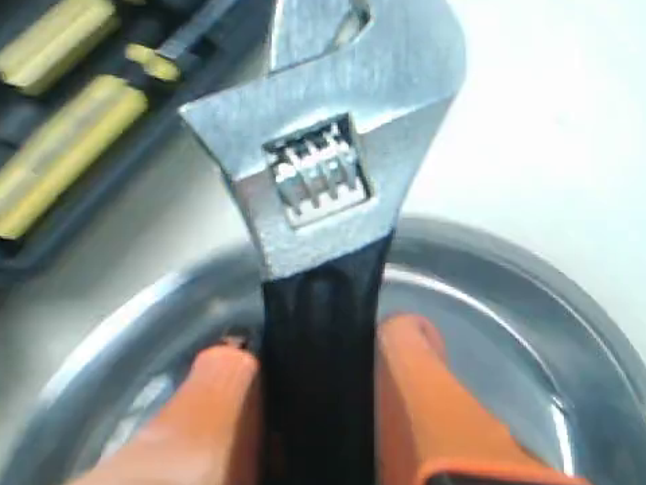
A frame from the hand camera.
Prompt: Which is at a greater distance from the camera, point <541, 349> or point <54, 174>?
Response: point <541, 349>

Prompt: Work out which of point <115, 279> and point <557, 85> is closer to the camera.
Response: point <115, 279>

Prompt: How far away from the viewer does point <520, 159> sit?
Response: 11.1 in

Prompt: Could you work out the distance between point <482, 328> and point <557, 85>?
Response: 4.5 in

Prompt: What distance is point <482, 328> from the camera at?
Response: 10.5 in

